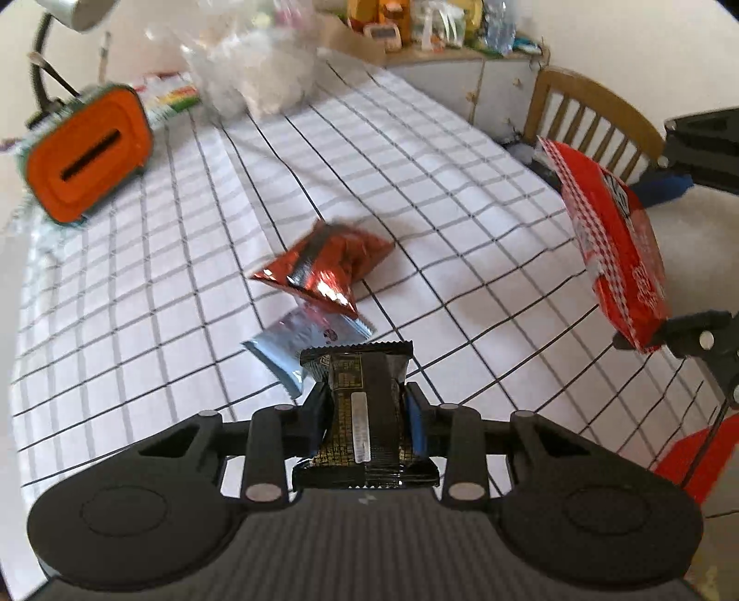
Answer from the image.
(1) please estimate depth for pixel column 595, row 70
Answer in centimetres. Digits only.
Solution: 60.2
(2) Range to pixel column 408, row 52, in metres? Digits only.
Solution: 0.580
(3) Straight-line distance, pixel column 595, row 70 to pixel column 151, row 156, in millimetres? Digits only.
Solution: 1037
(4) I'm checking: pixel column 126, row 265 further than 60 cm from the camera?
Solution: no
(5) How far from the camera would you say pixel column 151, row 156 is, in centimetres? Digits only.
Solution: 41.5
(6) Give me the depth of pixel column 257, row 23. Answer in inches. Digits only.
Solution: 13.5
